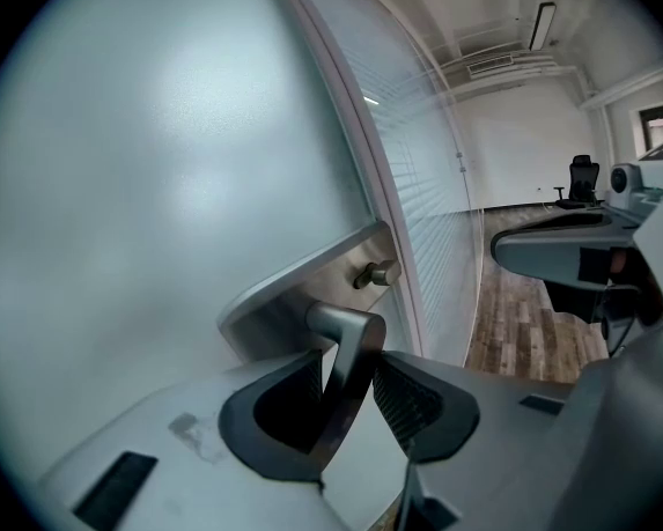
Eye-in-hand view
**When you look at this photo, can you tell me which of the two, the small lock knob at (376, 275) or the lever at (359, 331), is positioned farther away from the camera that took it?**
The small lock knob.

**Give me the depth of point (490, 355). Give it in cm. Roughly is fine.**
Point (490, 355) sits about 74 cm away.

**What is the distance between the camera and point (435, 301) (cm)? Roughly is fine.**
Around 40 cm.

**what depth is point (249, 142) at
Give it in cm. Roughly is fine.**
The camera is 12 cm from point (249, 142).

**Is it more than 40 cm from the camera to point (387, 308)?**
no

